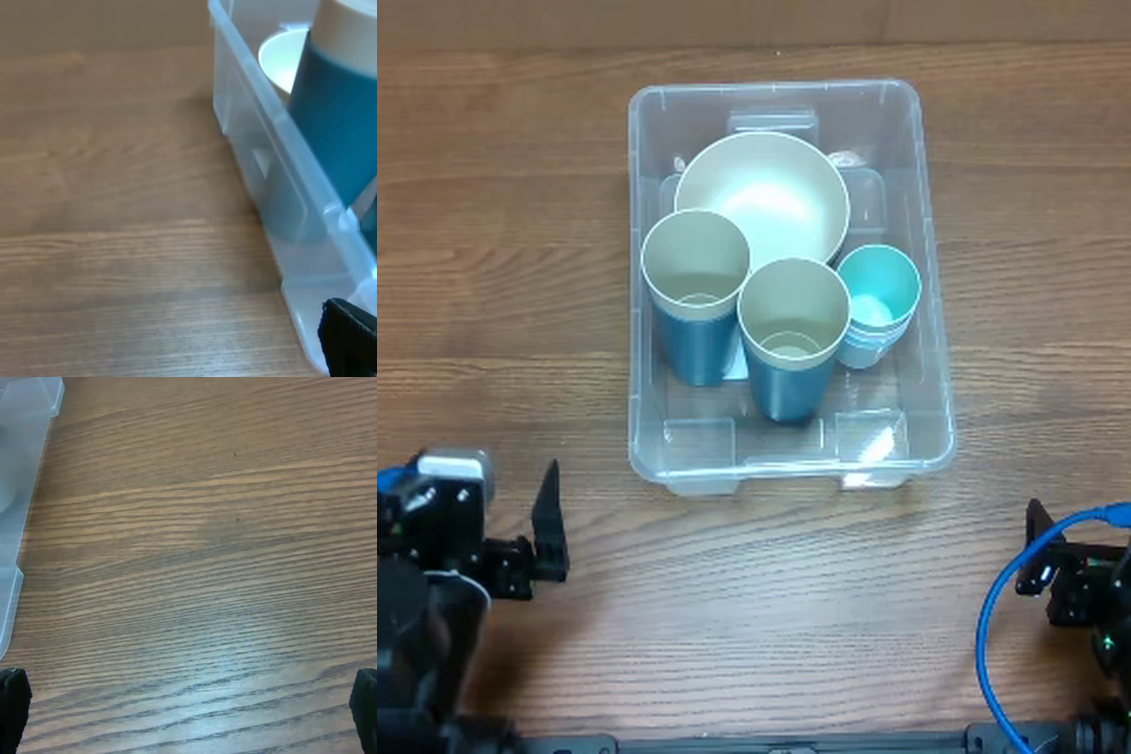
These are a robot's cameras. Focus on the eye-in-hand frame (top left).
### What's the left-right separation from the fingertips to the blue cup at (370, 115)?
Right 5.1 in

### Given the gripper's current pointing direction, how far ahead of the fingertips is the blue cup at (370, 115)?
5.2 in

